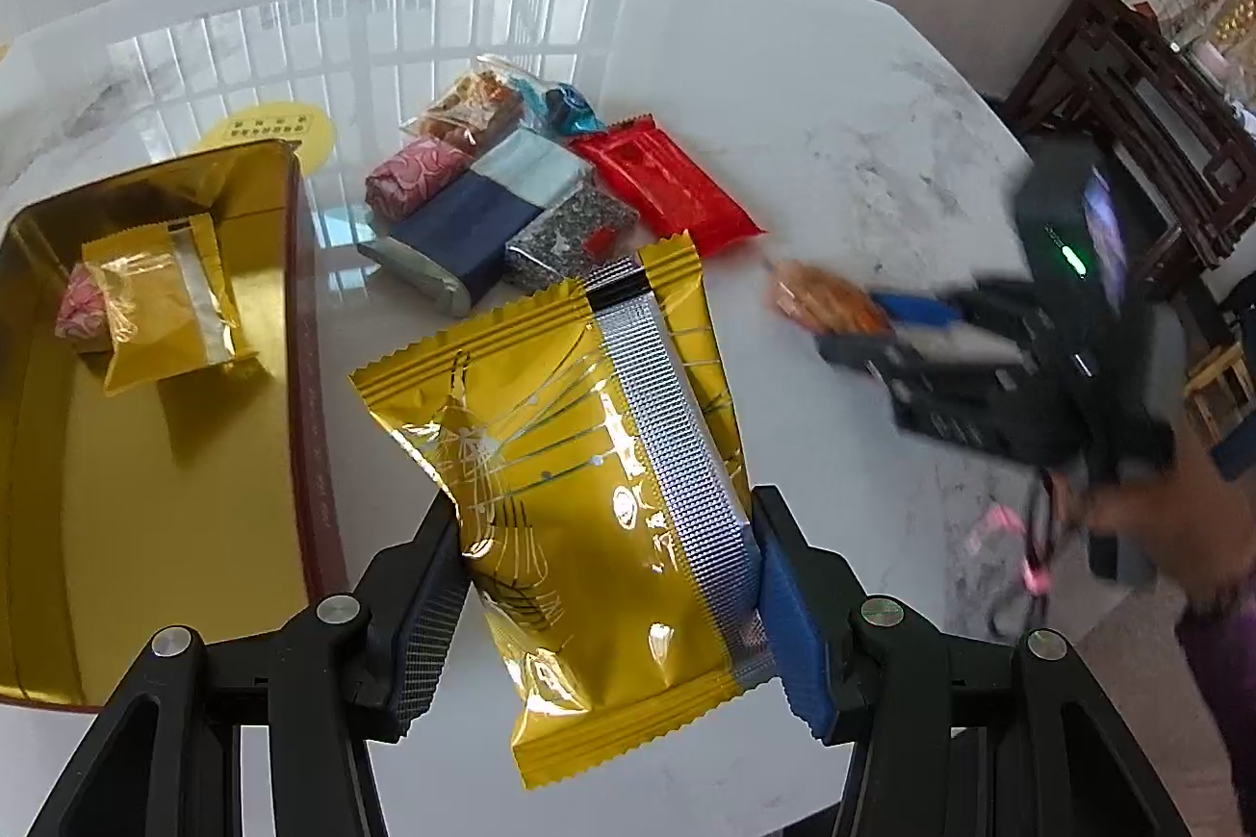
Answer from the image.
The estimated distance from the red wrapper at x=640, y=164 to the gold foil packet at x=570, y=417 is 24.0 cm.
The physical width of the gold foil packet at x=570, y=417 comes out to 5.3 cm.
